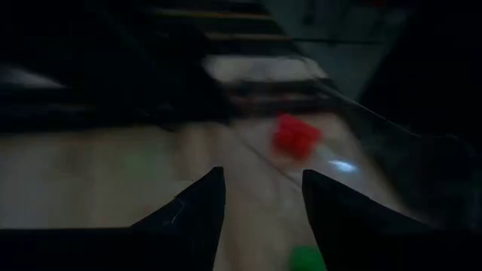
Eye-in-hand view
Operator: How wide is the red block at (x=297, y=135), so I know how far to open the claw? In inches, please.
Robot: 2.1 inches
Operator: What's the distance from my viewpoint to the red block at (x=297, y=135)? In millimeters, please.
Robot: 326 millimeters
